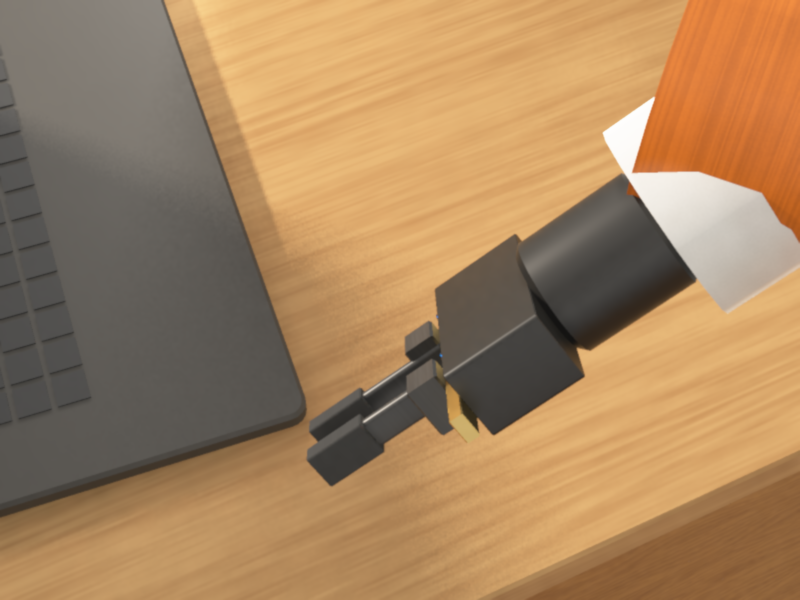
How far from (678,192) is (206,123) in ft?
1.112

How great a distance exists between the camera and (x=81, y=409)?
2.119 feet

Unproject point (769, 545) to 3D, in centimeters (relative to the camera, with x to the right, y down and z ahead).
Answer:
(35.9, 23.9, 131.4)

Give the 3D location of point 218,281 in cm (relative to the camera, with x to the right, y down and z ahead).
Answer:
(-9.2, -0.9, 68.4)

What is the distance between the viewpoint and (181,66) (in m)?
0.757

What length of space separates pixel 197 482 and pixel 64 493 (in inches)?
2.42

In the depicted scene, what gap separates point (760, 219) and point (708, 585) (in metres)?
0.891

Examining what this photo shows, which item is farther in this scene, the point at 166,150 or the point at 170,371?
the point at 166,150

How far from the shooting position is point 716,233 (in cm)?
47.3

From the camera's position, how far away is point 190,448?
0.637 meters

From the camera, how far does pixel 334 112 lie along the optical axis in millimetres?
756

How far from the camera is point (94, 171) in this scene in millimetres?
719

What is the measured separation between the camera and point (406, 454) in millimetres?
649

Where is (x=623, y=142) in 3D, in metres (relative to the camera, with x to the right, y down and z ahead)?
(0.081, -0.057, 0.492)

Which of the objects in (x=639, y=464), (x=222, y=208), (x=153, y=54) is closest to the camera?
(x=639, y=464)

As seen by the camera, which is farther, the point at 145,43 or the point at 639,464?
the point at 145,43

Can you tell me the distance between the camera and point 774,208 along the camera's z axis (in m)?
0.469

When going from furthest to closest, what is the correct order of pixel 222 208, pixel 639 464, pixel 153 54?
pixel 153 54 > pixel 222 208 > pixel 639 464

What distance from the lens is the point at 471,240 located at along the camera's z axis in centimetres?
71.3

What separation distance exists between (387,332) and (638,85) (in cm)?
21.6

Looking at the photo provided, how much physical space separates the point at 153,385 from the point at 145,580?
0.094m

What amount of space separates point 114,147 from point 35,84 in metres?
0.065
